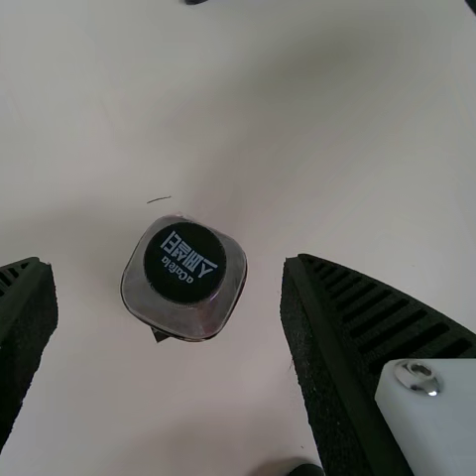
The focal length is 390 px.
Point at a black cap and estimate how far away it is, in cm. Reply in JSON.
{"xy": [184, 257], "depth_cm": 18.3}
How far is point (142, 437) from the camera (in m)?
0.312
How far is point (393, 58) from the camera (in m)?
0.404
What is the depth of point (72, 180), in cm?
36.0
